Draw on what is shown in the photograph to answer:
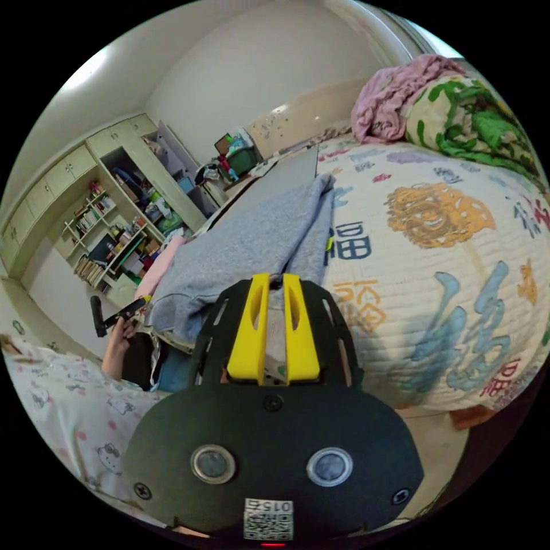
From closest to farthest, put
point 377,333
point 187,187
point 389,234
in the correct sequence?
point 377,333 < point 389,234 < point 187,187

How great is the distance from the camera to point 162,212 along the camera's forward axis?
2.090 m

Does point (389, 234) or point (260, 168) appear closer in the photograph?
point (389, 234)

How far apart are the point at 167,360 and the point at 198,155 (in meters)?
3.074

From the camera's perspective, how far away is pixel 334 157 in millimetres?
583

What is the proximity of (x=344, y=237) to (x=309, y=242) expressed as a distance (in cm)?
5.7

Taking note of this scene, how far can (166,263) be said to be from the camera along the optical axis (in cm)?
62.8

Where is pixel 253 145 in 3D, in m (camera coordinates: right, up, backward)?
(-0.314, 1.932, -1.843)

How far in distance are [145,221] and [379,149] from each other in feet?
9.276

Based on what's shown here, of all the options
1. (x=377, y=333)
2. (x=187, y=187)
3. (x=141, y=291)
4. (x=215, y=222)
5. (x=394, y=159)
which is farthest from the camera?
(x=187, y=187)

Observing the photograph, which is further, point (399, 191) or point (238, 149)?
point (238, 149)

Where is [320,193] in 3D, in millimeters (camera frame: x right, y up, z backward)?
(99, 189, -319)

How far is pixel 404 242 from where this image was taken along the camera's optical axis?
0.581 ft

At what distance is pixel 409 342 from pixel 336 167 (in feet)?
1.921

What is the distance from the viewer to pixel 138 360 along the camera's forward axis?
60.8cm

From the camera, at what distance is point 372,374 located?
0.129 m

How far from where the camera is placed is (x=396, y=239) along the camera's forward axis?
18.7cm

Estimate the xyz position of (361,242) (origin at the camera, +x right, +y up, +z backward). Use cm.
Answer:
(12.7, 5.6, -21.6)

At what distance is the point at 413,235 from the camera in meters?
0.174

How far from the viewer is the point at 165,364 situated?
64.6 centimetres

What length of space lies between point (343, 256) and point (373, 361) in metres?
0.142

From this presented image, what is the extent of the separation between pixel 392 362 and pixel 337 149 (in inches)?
38.85

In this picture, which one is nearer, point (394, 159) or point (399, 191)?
point (399, 191)
